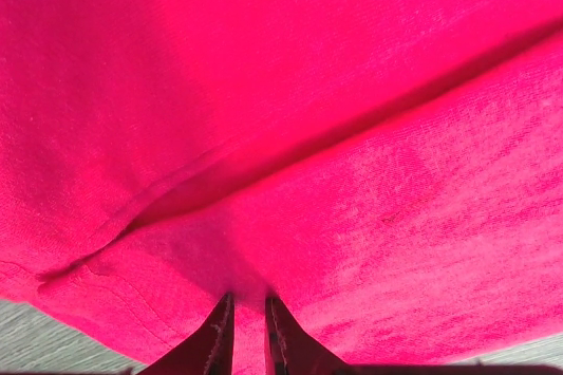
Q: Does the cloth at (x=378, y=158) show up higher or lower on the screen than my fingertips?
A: higher
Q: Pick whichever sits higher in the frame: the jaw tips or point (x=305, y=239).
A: point (x=305, y=239)
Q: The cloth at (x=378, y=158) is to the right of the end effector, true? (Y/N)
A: Y
